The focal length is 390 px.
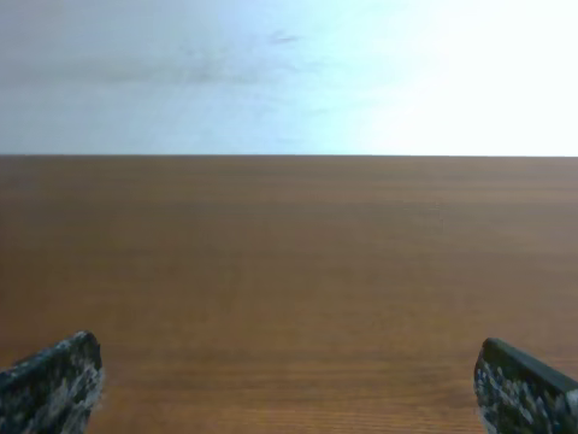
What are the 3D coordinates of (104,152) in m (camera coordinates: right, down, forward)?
(-0.299, -0.104, 0.636)

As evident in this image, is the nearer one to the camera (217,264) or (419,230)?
(217,264)

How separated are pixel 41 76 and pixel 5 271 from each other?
33.1 cm

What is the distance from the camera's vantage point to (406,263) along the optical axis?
385 mm

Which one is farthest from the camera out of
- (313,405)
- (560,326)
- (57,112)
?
(57,112)

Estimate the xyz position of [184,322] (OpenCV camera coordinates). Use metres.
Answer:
(-0.087, 0.088, 0.326)

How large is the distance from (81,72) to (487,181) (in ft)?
1.96

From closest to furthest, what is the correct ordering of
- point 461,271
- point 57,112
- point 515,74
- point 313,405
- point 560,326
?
1. point 313,405
2. point 560,326
3. point 461,271
4. point 515,74
5. point 57,112

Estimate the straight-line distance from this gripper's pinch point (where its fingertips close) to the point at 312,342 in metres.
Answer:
0.22

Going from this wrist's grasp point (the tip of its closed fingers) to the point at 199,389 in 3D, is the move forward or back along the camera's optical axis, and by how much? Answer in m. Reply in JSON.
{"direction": "forward", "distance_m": 0.176}

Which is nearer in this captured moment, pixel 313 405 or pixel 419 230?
pixel 313 405

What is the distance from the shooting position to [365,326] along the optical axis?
317mm

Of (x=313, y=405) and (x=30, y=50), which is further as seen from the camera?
(x=30, y=50)

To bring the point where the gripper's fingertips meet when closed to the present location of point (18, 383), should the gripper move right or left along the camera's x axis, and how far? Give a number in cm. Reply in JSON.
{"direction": "left", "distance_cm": 4.8}

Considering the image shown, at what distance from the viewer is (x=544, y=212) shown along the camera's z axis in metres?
0.46

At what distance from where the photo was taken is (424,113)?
1.888ft

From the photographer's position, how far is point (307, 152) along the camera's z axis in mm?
618

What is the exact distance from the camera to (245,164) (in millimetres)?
597

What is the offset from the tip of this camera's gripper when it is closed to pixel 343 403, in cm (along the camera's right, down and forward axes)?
(3.6, 9.1, 16.5)

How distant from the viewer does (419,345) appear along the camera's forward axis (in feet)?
0.98

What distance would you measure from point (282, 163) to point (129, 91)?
0.25 m

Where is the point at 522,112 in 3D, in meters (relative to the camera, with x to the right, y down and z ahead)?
(0.343, -0.153, 0.565)

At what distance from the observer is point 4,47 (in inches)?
21.96

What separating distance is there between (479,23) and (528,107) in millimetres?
147

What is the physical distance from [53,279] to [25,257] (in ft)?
0.19

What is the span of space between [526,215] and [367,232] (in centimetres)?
19.7

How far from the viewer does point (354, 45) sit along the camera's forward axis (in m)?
0.53
